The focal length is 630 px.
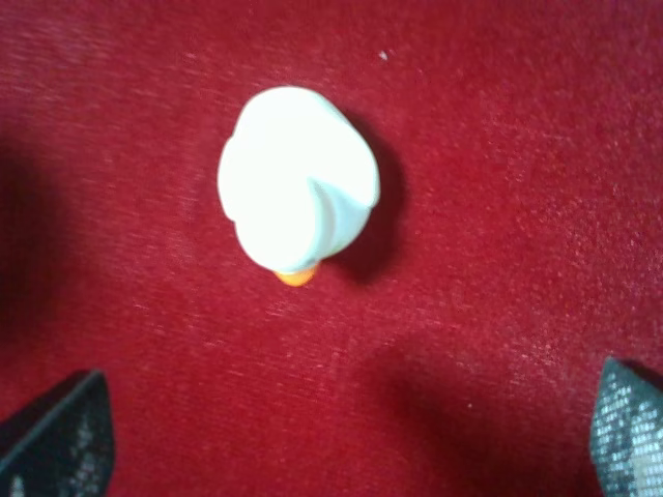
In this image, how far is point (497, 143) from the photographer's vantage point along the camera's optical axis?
18.8 centimetres

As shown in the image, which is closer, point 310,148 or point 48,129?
point 310,148

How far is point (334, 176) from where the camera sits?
6.74 inches

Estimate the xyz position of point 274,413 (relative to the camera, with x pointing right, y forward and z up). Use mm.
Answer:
(-21, 220, -57)

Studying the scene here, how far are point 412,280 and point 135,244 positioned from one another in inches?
3.73

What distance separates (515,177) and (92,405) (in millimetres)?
132

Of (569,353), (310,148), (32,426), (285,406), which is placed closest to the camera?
(32,426)

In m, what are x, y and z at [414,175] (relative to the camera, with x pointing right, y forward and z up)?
(0.025, 0.194, 0.023)

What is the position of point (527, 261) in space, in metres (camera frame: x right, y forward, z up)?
(0.059, 0.193, -0.004)

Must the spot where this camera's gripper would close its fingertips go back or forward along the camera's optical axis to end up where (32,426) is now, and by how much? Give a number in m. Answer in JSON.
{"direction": "back", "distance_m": 0.024}

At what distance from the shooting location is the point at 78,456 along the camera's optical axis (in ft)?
0.364

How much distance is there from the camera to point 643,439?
110 mm

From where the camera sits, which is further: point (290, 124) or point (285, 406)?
point (285, 406)

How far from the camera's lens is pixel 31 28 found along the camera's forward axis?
20.8cm

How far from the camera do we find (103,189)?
0.214 metres

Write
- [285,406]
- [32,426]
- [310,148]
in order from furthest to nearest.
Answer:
1. [285,406]
2. [310,148]
3. [32,426]

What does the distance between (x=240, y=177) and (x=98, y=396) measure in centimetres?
7.4

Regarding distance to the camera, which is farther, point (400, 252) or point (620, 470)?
point (400, 252)

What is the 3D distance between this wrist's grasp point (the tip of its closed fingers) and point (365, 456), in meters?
0.106

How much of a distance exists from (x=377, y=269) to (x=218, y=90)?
3.00 inches

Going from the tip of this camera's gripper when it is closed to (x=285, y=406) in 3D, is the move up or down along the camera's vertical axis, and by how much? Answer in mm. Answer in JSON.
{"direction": "down", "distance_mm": 25}

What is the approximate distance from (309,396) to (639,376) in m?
0.125

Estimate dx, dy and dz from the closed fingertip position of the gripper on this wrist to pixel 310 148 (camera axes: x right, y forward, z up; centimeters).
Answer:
(-0.9, 4.9, 5.7)

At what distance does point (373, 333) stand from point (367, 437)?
0.037m

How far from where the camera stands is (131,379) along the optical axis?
8.96 inches

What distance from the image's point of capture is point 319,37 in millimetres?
191

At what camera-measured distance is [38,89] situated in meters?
0.211
